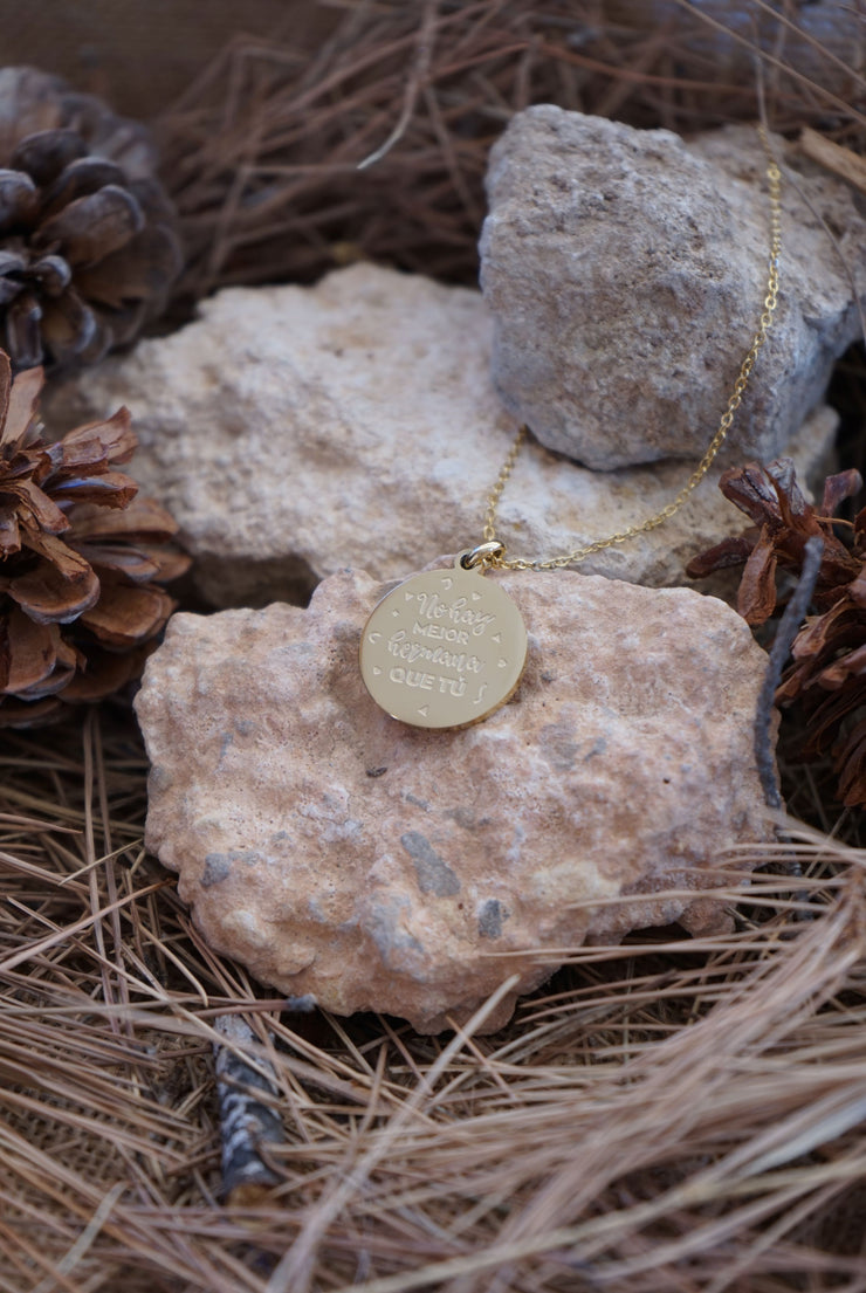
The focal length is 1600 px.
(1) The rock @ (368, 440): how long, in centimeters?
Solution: 11.0 cm
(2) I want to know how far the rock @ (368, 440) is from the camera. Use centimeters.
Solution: 23.3 cm
